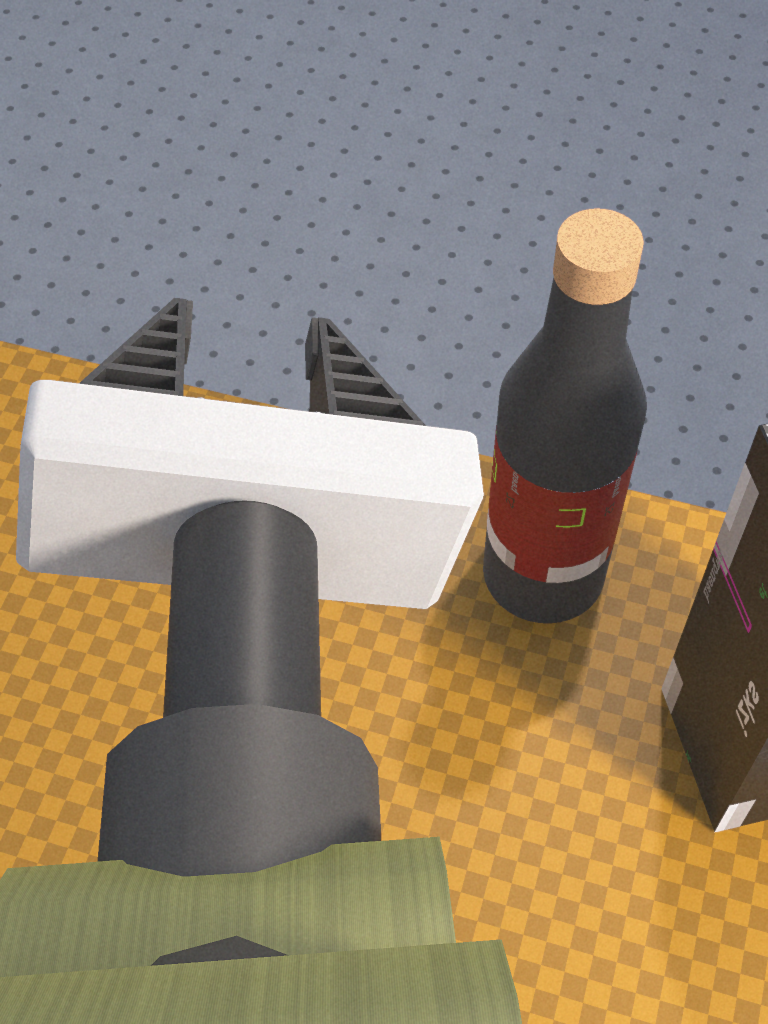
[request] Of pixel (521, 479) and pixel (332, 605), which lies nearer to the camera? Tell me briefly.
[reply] Pixel (521, 479) is closest.
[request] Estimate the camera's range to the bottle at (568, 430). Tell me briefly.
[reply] Close to 53.5 centimeters.
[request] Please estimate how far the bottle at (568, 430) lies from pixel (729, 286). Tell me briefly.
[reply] 152.8 centimeters or so.
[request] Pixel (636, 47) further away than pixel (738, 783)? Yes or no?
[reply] yes
